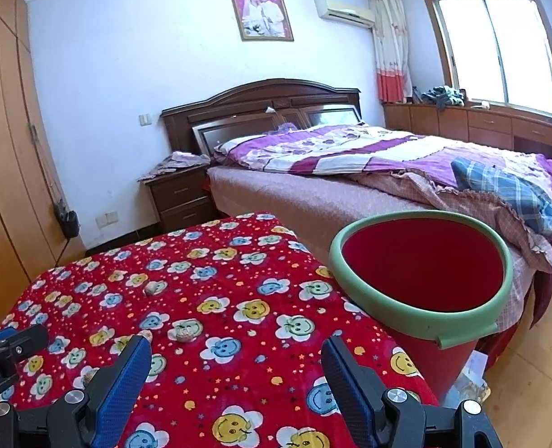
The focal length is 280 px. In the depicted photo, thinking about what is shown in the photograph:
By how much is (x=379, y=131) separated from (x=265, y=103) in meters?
1.047

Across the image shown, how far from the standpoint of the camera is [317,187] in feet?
3.613

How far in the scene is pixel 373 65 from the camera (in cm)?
292.5

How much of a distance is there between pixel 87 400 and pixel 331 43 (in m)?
3.314

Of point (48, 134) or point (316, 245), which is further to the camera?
point (48, 134)

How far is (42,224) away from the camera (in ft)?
3.426

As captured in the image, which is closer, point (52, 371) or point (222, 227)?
point (52, 371)

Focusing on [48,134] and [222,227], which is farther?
[48,134]

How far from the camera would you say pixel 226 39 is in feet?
6.645

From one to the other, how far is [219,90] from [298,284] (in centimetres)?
221.6

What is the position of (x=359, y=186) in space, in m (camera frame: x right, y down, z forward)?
(0.320, -0.150, 1.034)

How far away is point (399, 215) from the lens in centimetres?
41.6

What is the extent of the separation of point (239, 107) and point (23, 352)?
2366 millimetres

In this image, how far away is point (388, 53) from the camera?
9.096 feet

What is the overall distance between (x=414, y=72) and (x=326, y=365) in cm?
382.7

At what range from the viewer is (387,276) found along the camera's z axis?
1.421 ft

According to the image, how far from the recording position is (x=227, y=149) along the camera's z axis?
1.820 meters

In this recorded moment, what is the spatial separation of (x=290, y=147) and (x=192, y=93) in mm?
934

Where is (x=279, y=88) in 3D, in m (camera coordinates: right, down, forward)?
(0.068, -1.250, 2.359)

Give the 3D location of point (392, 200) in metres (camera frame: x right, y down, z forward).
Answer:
(0.371, -0.084, 0.837)

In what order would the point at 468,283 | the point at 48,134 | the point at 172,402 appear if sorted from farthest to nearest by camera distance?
the point at 48,134, the point at 468,283, the point at 172,402

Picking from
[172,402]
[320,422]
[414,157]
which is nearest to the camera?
[320,422]

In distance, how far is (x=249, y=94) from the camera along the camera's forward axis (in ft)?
7.291
